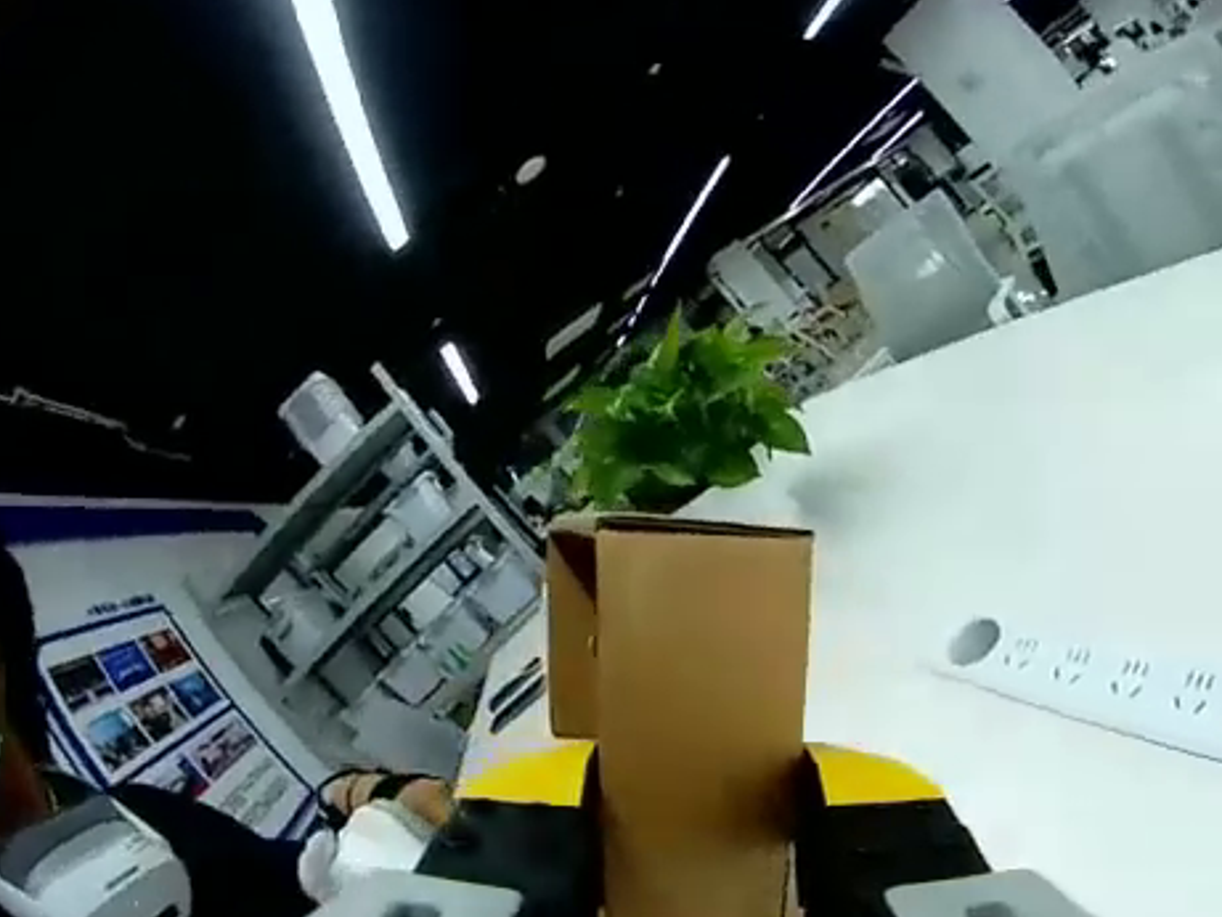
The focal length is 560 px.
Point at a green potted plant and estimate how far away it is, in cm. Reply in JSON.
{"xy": [674, 433], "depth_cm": 67.2}
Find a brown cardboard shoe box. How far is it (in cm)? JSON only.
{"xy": [674, 618], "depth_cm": 9.5}
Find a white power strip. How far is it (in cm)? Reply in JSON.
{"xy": [1117, 685], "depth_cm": 21.5}
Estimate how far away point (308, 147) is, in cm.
154.9
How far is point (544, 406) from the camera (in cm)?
501.9
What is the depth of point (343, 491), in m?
2.520
